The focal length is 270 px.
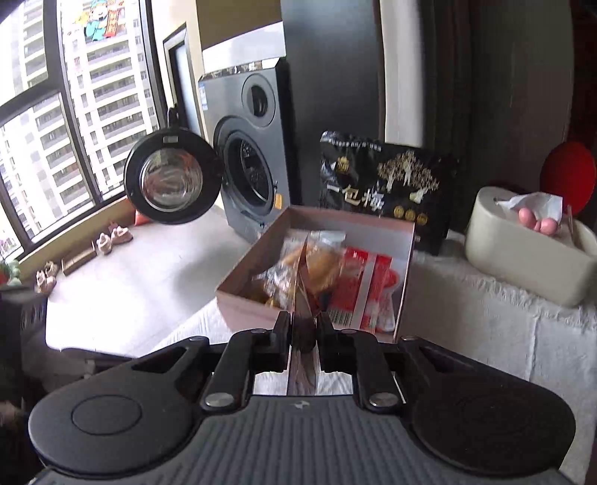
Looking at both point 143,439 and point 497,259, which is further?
point 497,259

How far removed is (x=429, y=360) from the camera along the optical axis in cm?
7.7

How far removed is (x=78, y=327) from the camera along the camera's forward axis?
40.31 inches

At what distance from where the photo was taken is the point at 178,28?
105.4 cm

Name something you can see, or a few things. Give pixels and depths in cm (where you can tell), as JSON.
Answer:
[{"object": "box", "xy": [243, 302], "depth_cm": 28.4}, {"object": "packet", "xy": [300, 299]}]

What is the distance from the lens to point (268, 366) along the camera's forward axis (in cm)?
8.6

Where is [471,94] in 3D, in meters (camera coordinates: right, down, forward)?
(0.459, -0.426, 0.560)

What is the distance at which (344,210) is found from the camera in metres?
0.479

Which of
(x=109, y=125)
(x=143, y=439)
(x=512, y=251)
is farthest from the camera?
(x=109, y=125)

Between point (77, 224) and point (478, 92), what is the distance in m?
2.247

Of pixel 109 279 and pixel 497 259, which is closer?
pixel 497 259

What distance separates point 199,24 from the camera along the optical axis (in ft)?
2.955

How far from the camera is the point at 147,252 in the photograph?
4.820ft

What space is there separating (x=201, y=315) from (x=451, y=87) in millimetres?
639

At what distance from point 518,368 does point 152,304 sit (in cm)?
131.8

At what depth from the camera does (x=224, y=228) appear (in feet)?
5.174

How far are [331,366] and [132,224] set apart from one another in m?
2.079

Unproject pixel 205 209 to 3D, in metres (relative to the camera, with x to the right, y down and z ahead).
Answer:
(-0.489, -0.216, 1.351)
